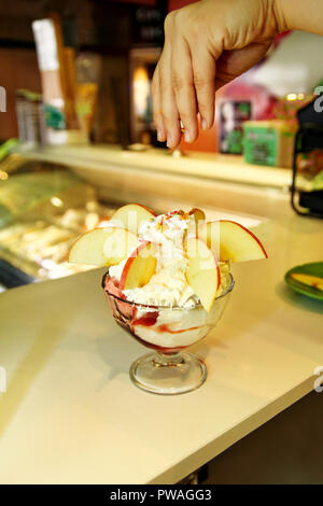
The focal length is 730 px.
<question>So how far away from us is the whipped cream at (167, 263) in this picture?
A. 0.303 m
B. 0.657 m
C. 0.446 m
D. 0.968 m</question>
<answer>B</answer>
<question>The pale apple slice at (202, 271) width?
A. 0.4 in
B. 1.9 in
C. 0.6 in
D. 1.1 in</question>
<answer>D</answer>
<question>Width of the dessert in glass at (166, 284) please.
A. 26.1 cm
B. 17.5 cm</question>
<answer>B</answer>
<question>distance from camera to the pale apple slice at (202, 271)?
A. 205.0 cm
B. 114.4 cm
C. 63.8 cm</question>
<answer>C</answer>
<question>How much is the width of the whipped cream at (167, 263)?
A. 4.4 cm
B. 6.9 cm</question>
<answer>B</answer>
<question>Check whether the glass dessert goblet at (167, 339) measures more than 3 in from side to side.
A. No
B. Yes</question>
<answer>B</answer>
